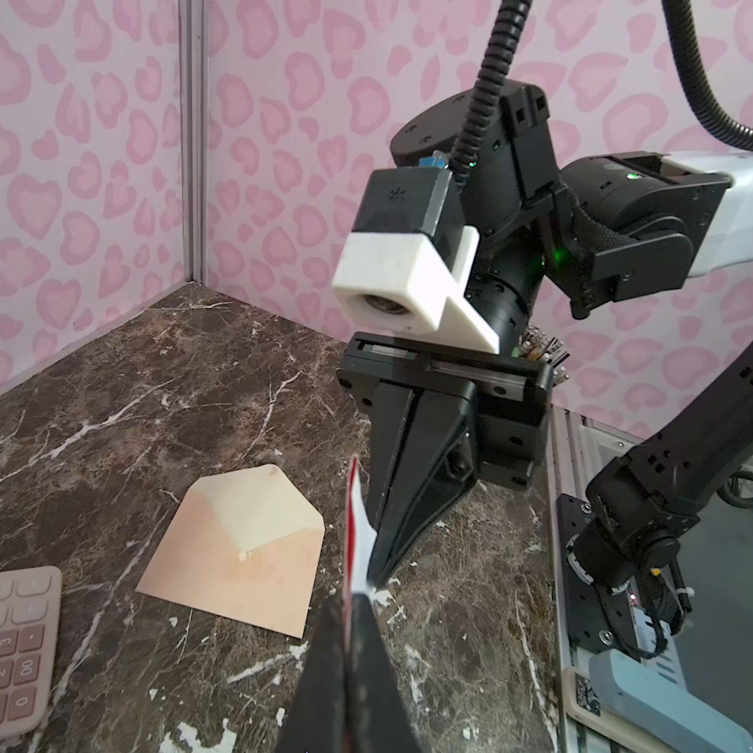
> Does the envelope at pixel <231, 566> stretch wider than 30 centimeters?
No.
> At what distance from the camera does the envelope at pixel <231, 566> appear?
Roughly 42.6 centimeters.
